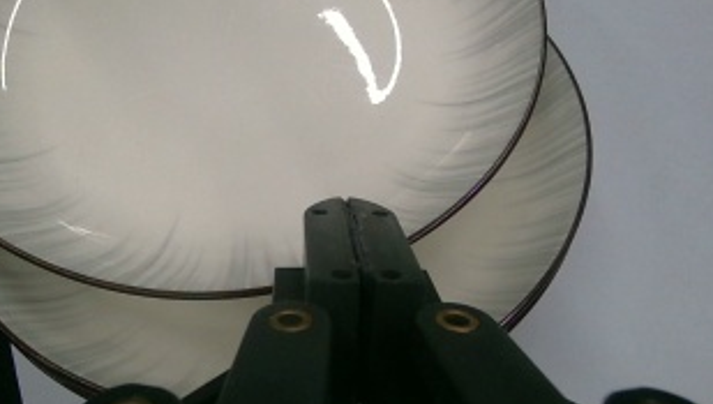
**How far does the point at column 35, row 370 lie from the point of view of this shot?
1. 131 mm
2. 74 mm**
1

**depth from camera for the point at column 603, row 130
1. 885 mm
2. 417 mm
3. 92 mm
4. 196 mm**
4

**Give me the depth of the point at column 137, row 135.
1. 170 mm
2. 82 mm
3. 354 mm**
1

**how far apart the point at column 35, row 370 and the point at column 490, row 61
1. 1485 mm
2. 168 mm
3. 347 mm
4. 718 mm**
2

**Tell me if the point at column 490, row 61 is nearer to the camera than 90 mm.
1. Yes
2. No**
2

**whats closer to the camera the point at column 411, row 363 or the point at column 407, row 79
1. the point at column 407, row 79
2. the point at column 411, row 363**
2

